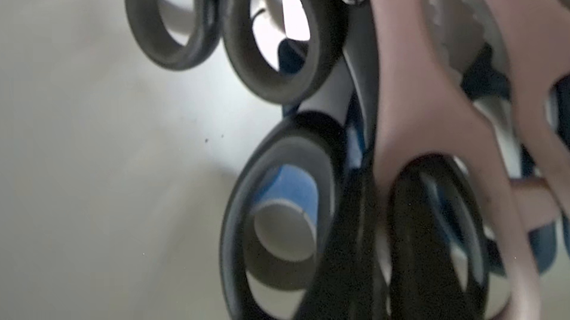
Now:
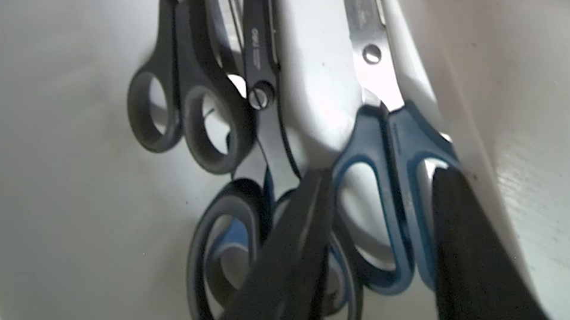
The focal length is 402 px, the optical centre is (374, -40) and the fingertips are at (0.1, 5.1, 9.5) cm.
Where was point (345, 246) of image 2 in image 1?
[475, 223]
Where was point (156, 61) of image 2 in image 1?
out of view
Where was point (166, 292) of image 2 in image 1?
[182, 262]
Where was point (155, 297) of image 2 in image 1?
[169, 270]
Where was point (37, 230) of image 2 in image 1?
out of view
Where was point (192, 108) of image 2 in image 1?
[238, 2]
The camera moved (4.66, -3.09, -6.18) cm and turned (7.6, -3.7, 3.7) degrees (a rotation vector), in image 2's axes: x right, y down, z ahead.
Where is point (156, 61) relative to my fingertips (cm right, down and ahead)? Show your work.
Same point in image 1: out of view, so can't triangulate
Depth: about 16.7 cm
Right of the camera: about -9.1 cm
Down from the camera: about 3.9 cm
Offset = (right, down, depth) - fingertips = (-9.1, 3.9, 16.7) - (0.1, 5.1, 9.5) = (-9.2, -1.2, 7.2) cm
If I closed now, would that point be between the fingertips? no
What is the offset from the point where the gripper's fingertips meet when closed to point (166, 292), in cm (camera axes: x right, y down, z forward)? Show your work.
Same point in image 1: (182, 262)
Lens distortion: small, but non-square pixels can throw off triangulation
Depth: about 17.4 cm
Right of the camera: about -9.0 cm
Down from the camera: about 13.5 cm
Offset = (right, down, depth) - fingertips = (-9.0, 13.5, 17.4) - (0.1, 5.1, 9.5) = (-9.1, 8.4, 7.9) cm
If I closed now, would that point be between the fingertips? no
